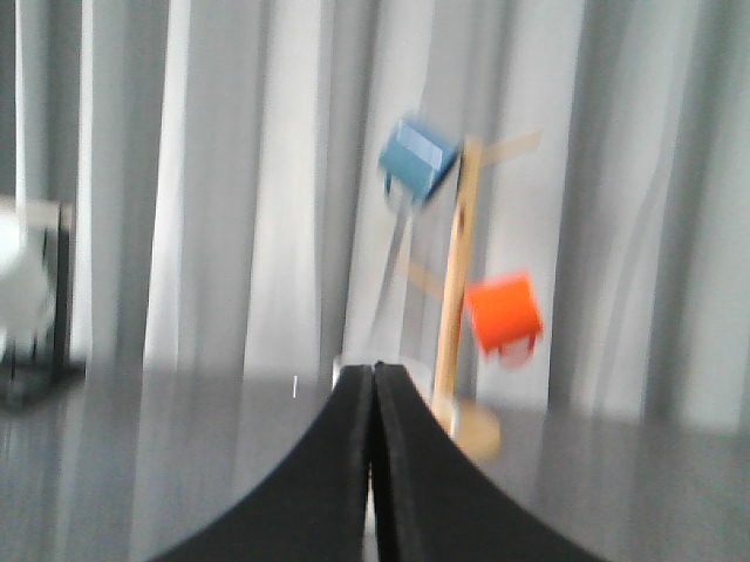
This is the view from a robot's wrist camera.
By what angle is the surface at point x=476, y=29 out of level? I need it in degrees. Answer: 88
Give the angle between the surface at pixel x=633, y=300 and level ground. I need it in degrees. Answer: 88
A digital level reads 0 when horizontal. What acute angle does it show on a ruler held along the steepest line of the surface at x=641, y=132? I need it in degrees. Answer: 89
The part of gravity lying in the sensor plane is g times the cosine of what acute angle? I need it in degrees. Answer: 8
